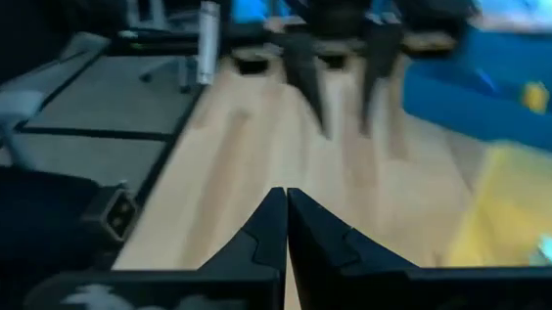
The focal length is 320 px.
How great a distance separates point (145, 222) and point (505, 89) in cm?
55.8

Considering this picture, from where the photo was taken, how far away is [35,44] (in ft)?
8.537

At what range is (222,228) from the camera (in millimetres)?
352

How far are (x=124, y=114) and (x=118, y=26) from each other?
1.582 metres

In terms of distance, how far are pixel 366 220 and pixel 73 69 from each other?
3060 mm

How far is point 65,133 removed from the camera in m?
1.996

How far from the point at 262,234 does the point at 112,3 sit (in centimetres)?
75.5

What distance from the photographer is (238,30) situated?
252 millimetres

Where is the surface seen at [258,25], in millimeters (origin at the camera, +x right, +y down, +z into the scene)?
(-14, -104, 254)

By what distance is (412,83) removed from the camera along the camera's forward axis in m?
0.444

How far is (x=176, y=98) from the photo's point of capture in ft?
7.324

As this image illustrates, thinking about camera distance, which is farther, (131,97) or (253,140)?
(131,97)

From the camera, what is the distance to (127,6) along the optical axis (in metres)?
0.674

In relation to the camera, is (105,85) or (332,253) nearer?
(332,253)

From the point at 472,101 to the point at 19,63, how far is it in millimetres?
3215

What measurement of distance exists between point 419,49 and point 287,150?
0.701ft

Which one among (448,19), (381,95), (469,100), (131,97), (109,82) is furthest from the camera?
(109,82)

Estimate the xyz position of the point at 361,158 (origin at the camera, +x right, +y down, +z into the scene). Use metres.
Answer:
(0.110, 0.005, 0.417)

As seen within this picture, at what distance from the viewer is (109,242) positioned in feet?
1.061

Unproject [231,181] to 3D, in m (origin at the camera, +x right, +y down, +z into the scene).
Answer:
(-0.057, 0.033, 0.402)

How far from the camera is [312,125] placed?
1.554ft

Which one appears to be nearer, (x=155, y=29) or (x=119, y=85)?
(x=155, y=29)

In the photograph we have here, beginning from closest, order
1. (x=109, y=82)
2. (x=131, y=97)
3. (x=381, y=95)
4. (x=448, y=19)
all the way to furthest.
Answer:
(x=448, y=19) → (x=381, y=95) → (x=131, y=97) → (x=109, y=82)
